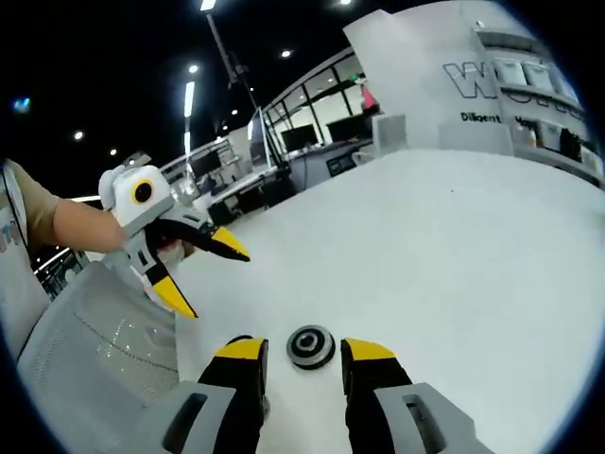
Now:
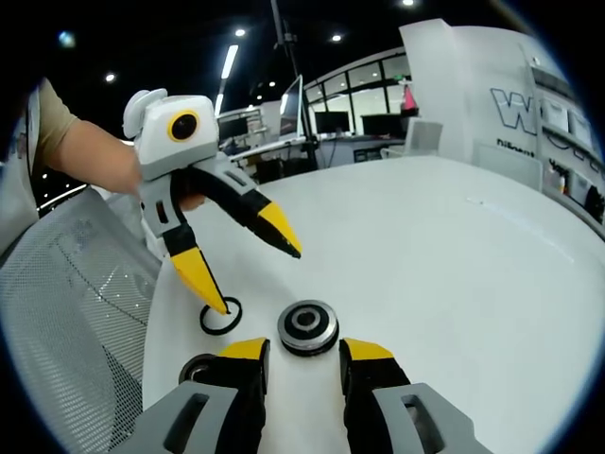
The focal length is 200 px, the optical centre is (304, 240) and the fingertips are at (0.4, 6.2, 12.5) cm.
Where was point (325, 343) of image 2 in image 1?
[325, 356]
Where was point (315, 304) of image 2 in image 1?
[312, 328]
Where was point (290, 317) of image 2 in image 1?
[295, 341]
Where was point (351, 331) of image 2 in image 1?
[349, 333]
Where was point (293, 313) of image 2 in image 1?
[297, 338]
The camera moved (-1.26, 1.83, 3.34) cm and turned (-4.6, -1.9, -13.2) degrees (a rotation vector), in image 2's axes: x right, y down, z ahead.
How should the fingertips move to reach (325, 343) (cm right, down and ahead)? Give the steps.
Same point in image 1: (325, 356)
Lens distortion: too large to triangulate
Estimated depth: about 11.9 cm
Right of the camera: about 1.3 cm
Down from the camera: about 6.8 cm
Offset = (right, down, depth) - fingertips = (1.3, 6.8, 11.9) - (0.4, 6.2, 12.5) = (0.9, 0.6, -0.6) cm
Is that point where the fingertips would close? yes
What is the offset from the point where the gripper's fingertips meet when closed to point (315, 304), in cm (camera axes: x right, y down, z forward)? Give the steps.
Same point in image 1: (312, 328)
Lens distortion: too large to triangulate
Estimated depth: about 14.4 cm
Right of the camera = (x - centre x) * depth / focal length = (315 - 304) * 14.4 / 200 = 0.8 cm
Down from the camera = (y - centre y) * depth / focal length = (304 - 240) * 14.4 / 200 = 4.6 cm
Offset = (right, down, depth) - fingertips = (0.8, 4.6, 14.4) - (0.4, 6.2, 12.5) = (0.4, -1.6, 1.9) cm
Is that point where the fingertips would close? no
